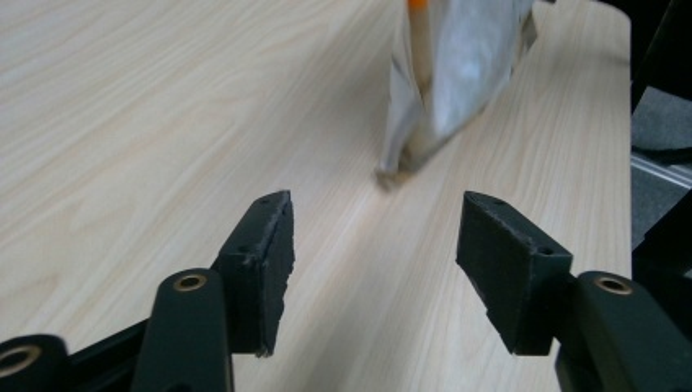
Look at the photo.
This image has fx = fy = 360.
Between the surface at (492,237) and the surface at (353,177), the more distant from the lens is the surface at (353,177).
The camera is separated from the surface at (392,218) by 18 centimeters.
The distance separating the surface at (299,62) and the surface at (206,239) is roughly 14 centimeters.
The difference in camera distance, the surface at (299,62) minus the surface at (88,165), is 7 centimeters.
Looking at the surface at (206,239) and the surface at (523,234), the camera sits closer to the surface at (523,234).
